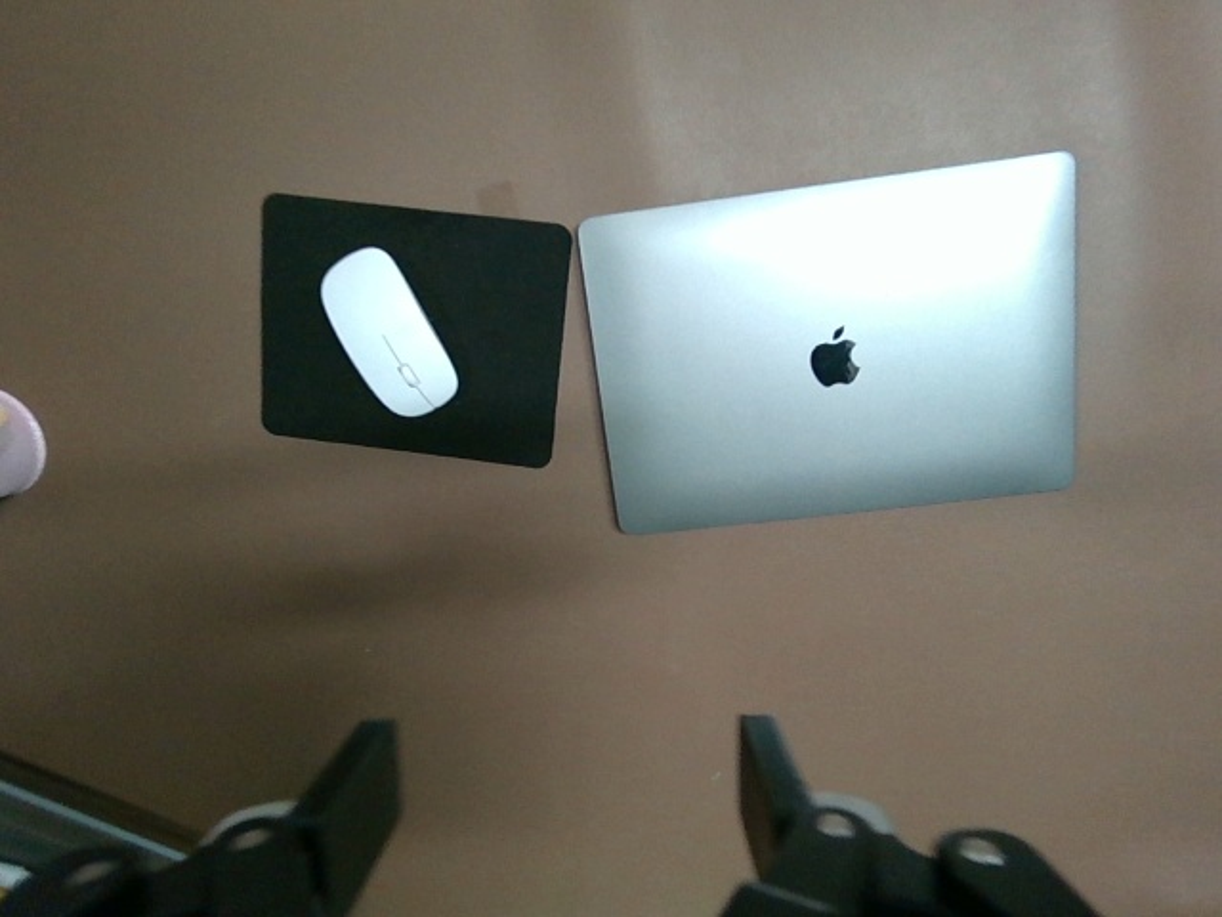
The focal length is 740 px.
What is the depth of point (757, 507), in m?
0.504
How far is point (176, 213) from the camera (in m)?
0.488
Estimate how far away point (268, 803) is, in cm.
59.1
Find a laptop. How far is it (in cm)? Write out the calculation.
Location: (850, 344)
Endpoints: (598, 384), (1074, 318)
Span in the image = √((1074 − 598)² + (384 − 318)²) = 481 px
Real span ≈ 30.4 cm
Distance from the camera = focal length × real span ÷ span in the image = 740 × 30.4 ÷ 481 = 46.8 cm
